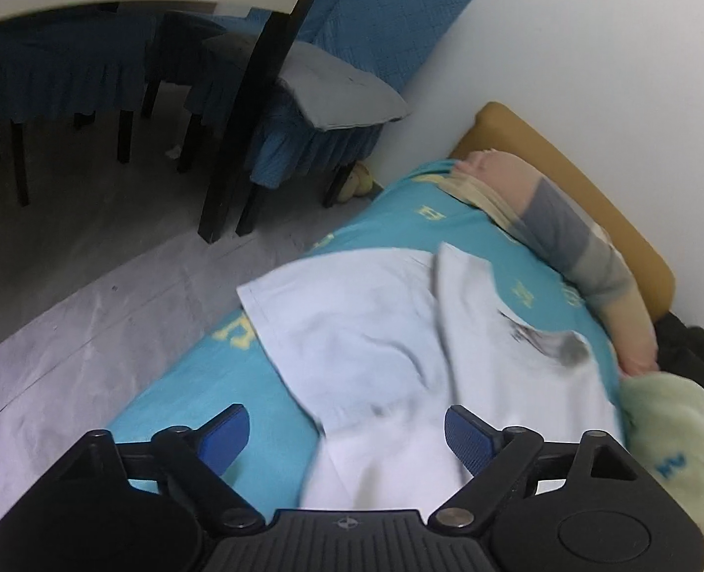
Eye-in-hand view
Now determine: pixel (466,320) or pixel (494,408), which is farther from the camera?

pixel (466,320)

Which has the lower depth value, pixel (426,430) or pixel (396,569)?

pixel (396,569)

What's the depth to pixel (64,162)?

about 778mm

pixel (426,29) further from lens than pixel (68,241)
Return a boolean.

true

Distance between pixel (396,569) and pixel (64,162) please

about 1181mm

